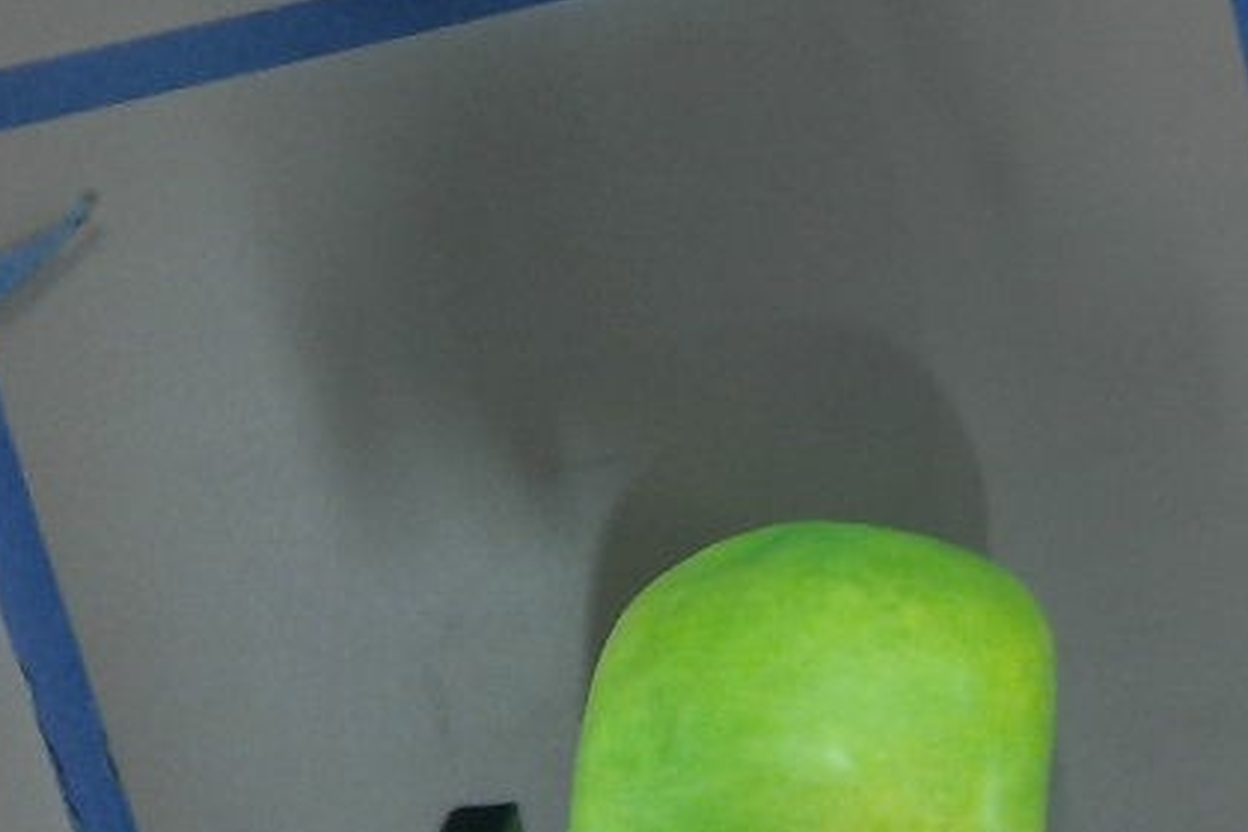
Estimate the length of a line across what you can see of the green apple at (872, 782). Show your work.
Real size ≈ 6.5 cm
Edge pixels: (574, 782), (1047, 782)
Size in the image = 1047 - 574 = 473 px
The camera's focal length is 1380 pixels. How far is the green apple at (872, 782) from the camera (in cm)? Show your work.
Distance = focal length * real size / size in the image = 1380 * 6.5 / 473 = 19.0 cm
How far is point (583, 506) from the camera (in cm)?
24.4
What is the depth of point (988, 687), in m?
0.183
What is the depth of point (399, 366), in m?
0.237
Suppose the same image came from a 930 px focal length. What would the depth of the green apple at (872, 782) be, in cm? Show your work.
Distance = focal length * real size / size in the image = 930 * 6.5 / 473 = 12.8 cm
